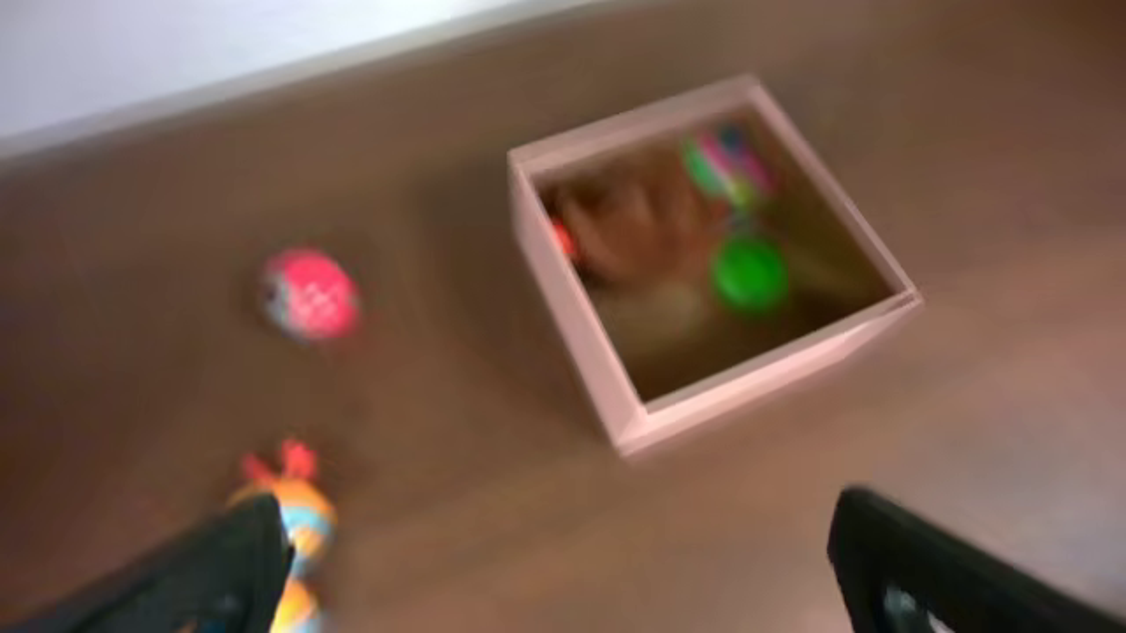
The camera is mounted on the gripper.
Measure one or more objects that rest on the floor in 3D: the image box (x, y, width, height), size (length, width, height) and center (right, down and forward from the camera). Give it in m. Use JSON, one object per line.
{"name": "pink box", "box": [508, 77, 414, 377], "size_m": [0.205, 0.202, 0.101], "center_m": [0.089, -0.036, 0.403]}

